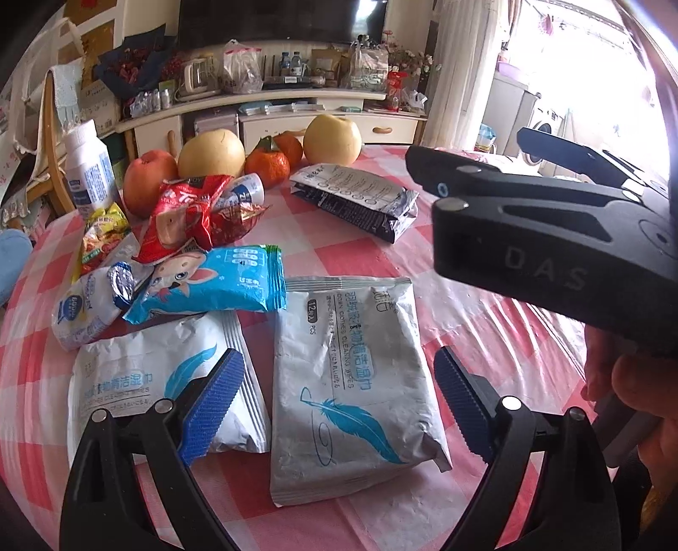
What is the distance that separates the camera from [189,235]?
0.565ft

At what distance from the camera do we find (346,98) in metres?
1.198

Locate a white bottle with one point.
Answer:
(89, 170)

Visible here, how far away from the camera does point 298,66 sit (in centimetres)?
107.5

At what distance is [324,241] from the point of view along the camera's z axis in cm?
22.9

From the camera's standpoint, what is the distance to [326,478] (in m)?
0.095

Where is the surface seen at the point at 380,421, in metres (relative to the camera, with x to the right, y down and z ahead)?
(0.019, 0.067, 0.111)

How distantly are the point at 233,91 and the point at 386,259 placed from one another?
1.245 m

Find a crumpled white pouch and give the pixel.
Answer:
[85,314]

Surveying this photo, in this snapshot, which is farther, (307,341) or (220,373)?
(307,341)

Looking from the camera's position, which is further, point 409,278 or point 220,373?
point 409,278

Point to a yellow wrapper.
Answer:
(104,233)

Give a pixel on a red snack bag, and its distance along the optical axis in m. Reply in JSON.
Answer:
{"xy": [191, 216], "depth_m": 0.167}

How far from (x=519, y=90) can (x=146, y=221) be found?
8.255 feet

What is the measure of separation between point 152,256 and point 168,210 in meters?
0.039

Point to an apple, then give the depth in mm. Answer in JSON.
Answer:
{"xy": [148, 180], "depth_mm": 203}

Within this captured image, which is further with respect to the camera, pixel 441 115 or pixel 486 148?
pixel 486 148

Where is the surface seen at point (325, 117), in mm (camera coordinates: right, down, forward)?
(-20, -210, 289)

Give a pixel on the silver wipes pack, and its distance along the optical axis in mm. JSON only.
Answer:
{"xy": [352, 382], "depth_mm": 129}

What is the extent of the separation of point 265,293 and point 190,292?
1.87 inches

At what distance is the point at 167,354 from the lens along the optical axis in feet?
0.386

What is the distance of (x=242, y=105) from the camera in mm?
1033

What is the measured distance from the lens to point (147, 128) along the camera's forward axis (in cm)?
80.4
